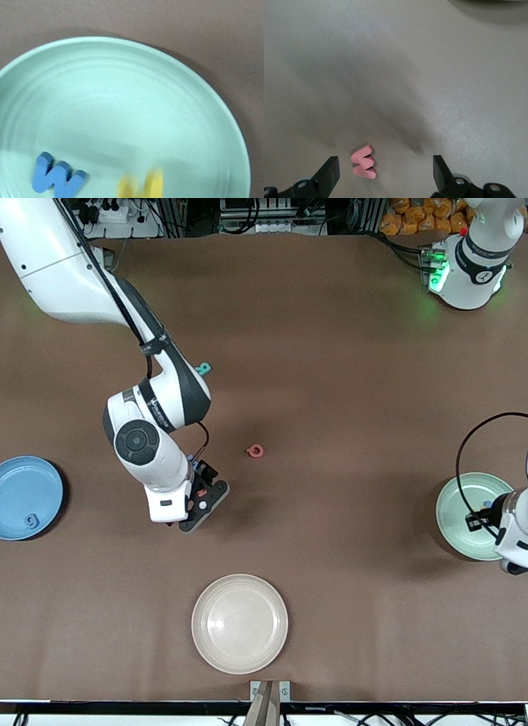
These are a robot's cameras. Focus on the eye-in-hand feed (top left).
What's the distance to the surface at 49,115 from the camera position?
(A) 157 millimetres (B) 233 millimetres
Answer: B
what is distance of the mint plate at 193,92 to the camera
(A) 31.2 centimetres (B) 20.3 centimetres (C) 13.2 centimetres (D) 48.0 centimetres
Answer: B
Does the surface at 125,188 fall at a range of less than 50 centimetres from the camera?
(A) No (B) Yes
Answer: B
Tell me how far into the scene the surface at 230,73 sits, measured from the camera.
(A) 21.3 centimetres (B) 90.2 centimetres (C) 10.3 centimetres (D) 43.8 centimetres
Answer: A
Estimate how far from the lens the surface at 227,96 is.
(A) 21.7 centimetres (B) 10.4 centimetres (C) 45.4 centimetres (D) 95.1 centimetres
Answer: A
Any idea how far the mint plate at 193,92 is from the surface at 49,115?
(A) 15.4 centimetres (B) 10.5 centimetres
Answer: B
